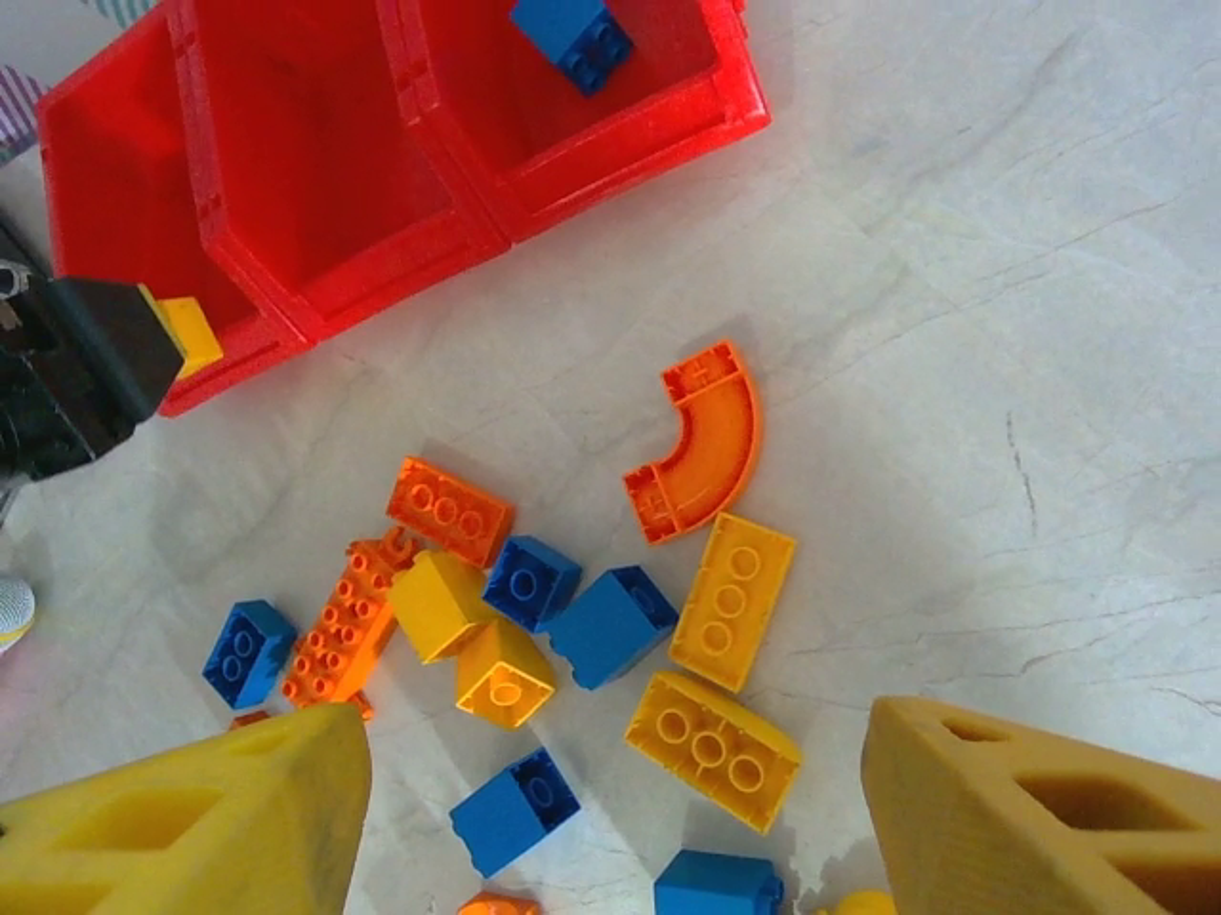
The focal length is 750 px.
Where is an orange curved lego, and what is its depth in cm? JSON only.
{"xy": [676, 494], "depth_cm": 30.7}
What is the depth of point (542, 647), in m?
0.34
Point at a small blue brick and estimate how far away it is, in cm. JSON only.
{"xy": [256, 639], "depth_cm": 39.6}
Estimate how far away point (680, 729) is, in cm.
29.7
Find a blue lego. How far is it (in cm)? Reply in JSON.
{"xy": [527, 801], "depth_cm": 30.7}
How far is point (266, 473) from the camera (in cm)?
42.7
